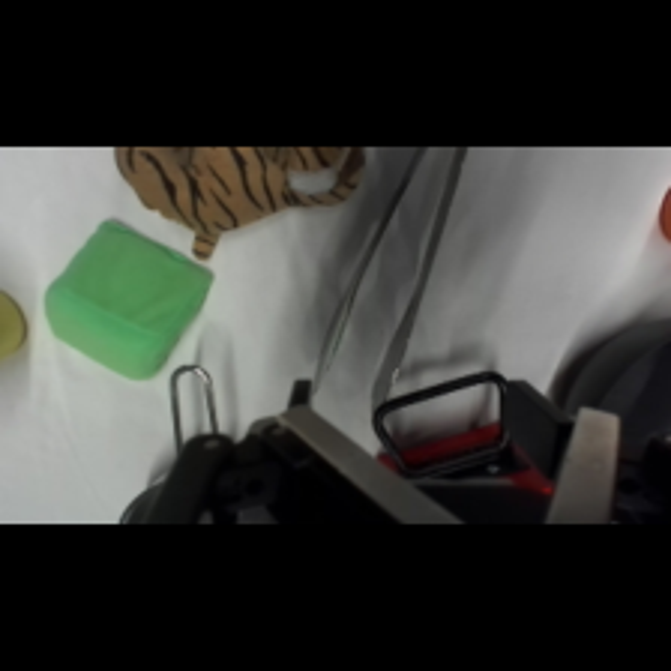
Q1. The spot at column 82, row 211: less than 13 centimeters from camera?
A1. Nope

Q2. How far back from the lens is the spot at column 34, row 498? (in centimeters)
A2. 31.8 centimeters

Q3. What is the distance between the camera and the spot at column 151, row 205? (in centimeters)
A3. 21.1 centimeters

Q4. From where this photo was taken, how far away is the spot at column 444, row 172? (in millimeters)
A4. 260 millimeters

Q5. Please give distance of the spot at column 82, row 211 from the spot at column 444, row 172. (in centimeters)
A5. 25.9 centimeters

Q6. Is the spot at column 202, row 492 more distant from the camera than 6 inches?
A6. Nope

